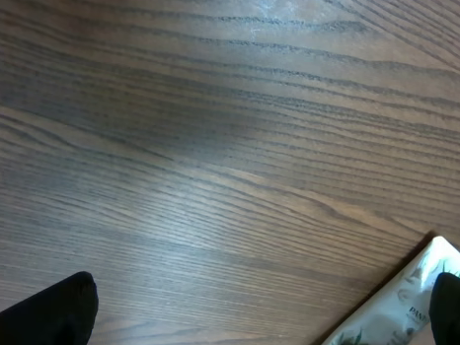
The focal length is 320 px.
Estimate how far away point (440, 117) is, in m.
0.240
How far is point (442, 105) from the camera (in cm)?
23.6
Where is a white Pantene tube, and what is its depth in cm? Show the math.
Location: (380, 328)
Edge pixels: (378, 291), (416, 331)
Apparent size = sqrt((416 - 378)^2 + (331 - 291)^2) = 55 px
Physical size: about 5.5 cm
Depth = focal length * physical size / apparent size = 320 * 5.5 / 55 = 32.0 cm
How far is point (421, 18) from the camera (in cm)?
20.3
